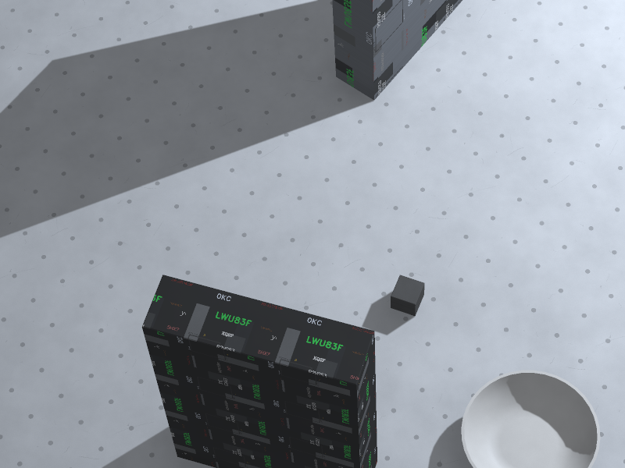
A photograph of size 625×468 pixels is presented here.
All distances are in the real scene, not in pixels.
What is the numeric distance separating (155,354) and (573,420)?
0.474 meters

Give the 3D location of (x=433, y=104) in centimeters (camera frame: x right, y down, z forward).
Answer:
(13.9, -14.9, 211.4)

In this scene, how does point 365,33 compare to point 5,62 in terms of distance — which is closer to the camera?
point 365,33

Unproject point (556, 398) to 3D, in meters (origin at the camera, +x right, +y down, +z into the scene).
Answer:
(0.254, 0.171, 1.914)

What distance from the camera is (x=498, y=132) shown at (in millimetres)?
2093

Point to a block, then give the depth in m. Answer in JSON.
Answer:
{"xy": [407, 295], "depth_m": 1.965}

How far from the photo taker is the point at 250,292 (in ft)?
6.581

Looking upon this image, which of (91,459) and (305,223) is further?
(305,223)

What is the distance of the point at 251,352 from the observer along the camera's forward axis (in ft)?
5.339

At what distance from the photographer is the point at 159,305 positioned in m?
1.654

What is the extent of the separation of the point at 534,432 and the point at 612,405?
0.290ft

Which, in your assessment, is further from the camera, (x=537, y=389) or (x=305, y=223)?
(x=305, y=223)

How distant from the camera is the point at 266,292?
2.005m

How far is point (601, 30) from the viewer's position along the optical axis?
2156 mm

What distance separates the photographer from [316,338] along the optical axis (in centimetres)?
163.2

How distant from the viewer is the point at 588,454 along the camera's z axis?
1874 millimetres

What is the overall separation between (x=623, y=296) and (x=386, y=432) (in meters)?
0.301

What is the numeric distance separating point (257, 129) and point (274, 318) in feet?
1.658
